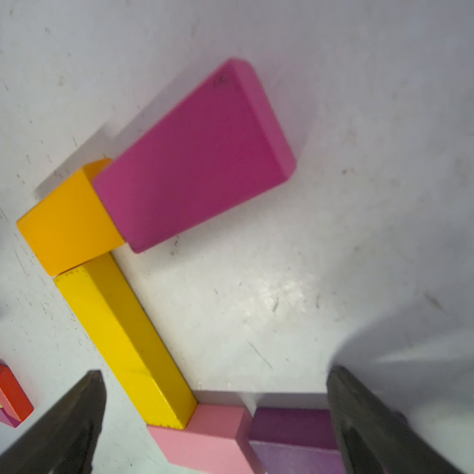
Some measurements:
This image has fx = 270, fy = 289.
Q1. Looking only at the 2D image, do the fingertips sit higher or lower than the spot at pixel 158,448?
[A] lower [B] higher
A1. [B]

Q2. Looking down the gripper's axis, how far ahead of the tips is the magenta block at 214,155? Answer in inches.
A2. 0.2 inches

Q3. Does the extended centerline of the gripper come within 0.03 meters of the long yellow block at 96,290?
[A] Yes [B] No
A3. [B]

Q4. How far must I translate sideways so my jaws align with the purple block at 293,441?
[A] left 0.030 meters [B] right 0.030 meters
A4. [B]

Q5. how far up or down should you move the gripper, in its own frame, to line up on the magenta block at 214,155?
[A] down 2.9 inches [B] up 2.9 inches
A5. [B]

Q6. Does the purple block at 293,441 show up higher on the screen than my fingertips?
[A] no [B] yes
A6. [A]

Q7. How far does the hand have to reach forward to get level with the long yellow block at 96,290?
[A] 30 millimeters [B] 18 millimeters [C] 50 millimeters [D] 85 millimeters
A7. [A]

